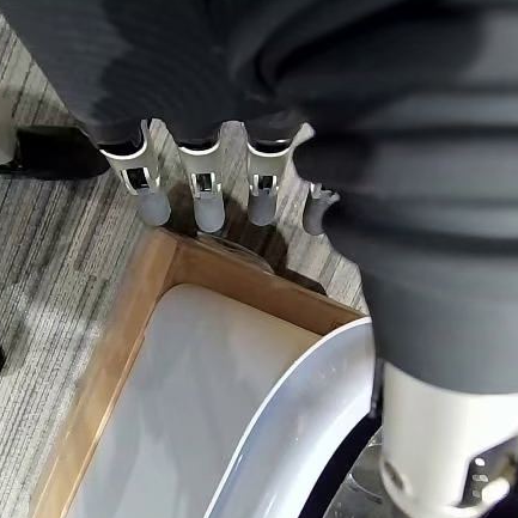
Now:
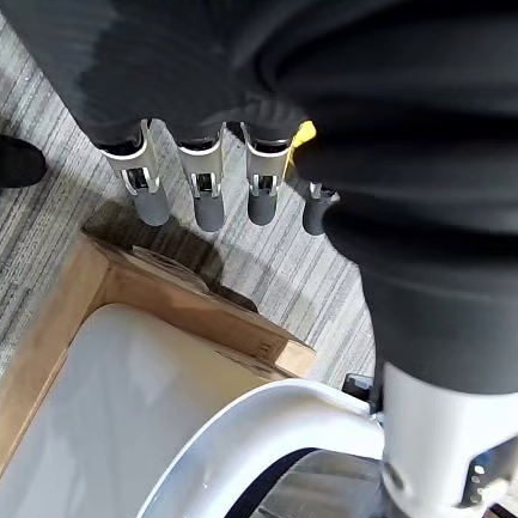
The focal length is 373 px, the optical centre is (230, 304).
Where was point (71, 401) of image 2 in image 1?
[151, 378]
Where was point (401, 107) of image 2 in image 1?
on the gripper
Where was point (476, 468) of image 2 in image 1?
on the gripper
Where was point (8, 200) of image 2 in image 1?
[83, 196]
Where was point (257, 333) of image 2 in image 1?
[328, 311]
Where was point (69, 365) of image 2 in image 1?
[148, 345]
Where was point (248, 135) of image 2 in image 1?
on the gripper
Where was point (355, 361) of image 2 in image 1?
hidden
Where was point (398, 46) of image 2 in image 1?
on the gripper
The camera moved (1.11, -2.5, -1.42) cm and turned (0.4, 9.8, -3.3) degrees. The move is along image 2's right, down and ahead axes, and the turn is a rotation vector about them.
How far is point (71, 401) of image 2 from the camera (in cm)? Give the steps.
Match in image 1: (151, 378)
Lens distortion: small
With the camera's turn undone = (151, 378) rotated by (-0.4, -9.8, 3.3) degrees = (76, 378)
Parallax in y = 378 − 401 = -23 px
Pixels from centre = 378 − 304 = 74 px
Depth = (focal length × move down − pixels from centre × move ahead) ÷ parallax = (373 × (-2.5) − 74 × (-1.42)) ÷ (-23) = (-932.5 − (-105.08)) ÷ (-23) = -827.42 ÷ (-23) = 36.0 cm
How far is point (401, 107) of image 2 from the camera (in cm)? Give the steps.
Match in image 1: it moves with the camera, so can't triangulate
Depth ≈ 4.9 cm
